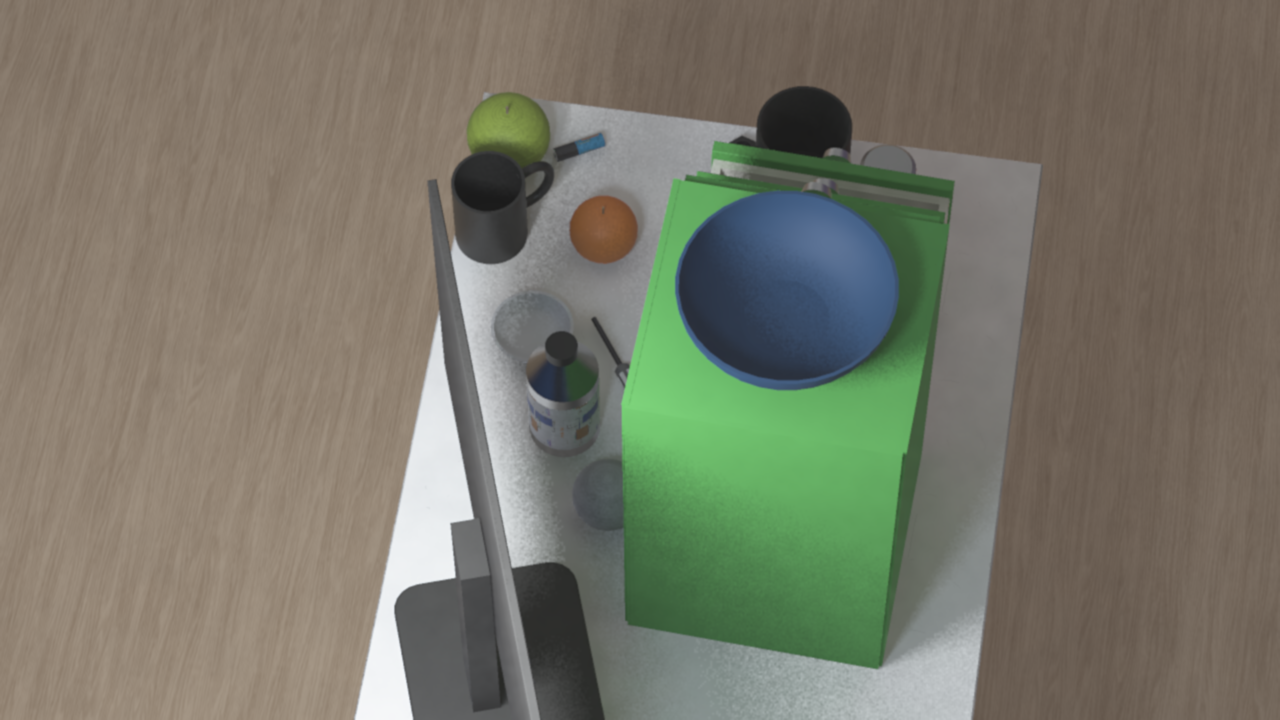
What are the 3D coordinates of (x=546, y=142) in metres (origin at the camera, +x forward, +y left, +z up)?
(3.910, 0.090, 0.209)

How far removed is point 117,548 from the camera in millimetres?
4496

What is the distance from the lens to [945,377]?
383.4 centimetres

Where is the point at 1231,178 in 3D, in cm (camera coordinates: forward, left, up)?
(472.6, -68.8, 21.1)

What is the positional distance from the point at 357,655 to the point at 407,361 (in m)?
0.370

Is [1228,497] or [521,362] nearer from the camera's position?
[521,362]

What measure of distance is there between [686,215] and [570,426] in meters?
0.370

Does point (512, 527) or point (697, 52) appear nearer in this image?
point (512, 527)

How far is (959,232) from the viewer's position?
12.833ft

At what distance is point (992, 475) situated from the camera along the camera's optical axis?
3782 millimetres

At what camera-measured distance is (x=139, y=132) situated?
4762 mm

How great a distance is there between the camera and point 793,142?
3.938m

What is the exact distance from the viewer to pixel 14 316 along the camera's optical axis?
15.227 feet

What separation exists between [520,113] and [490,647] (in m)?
0.599

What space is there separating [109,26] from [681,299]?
65.67 inches

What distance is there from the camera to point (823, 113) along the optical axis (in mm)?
3885

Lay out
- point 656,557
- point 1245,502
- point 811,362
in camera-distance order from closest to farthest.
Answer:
point 811,362
point 656,557
point 1245,502
